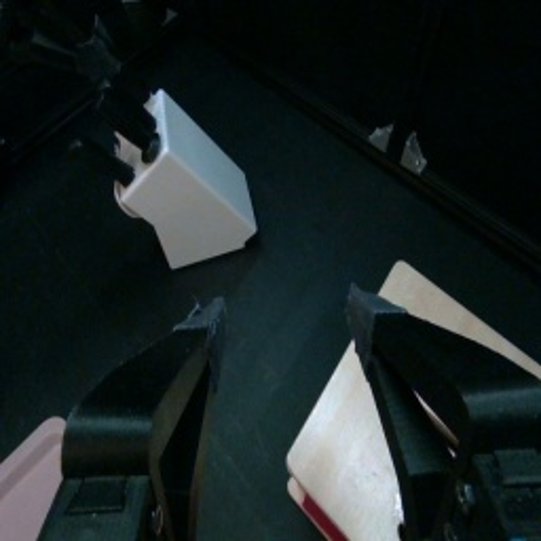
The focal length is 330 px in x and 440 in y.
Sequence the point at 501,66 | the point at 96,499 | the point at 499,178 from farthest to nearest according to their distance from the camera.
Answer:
the point at 499,178 → the point at 501,66 → the point at 96,499

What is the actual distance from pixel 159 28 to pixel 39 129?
22.1cm

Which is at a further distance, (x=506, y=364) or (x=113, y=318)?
(x=113, y=318)

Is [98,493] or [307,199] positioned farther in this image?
[307,199]

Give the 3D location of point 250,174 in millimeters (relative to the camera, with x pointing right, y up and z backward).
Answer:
(-27, 88, -411)

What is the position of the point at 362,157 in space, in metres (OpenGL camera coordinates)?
(0.113, 0.104, -0.414)

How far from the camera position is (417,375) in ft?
0.299

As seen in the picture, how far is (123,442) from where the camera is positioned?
0.070 metres

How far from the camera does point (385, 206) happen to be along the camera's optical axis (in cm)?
38.1

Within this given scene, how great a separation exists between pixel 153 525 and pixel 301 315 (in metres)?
0.264

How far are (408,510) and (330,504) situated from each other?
92mm

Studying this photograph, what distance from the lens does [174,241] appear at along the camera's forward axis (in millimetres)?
321

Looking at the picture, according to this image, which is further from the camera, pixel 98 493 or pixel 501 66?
pixel 501 66

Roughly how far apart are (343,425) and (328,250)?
18.3 centimetres

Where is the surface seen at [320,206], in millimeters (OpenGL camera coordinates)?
(56, 55, -386)

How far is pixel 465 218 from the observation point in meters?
0.360

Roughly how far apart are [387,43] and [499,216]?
0.180 meters

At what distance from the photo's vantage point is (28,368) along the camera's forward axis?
12.46 inches

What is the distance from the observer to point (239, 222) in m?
0.330

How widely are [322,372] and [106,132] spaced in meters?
0.383

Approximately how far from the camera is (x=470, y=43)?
0.937 ft

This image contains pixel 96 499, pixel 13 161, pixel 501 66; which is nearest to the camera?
pixel 96 499

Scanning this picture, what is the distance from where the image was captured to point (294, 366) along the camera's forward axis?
30.7 centimetres
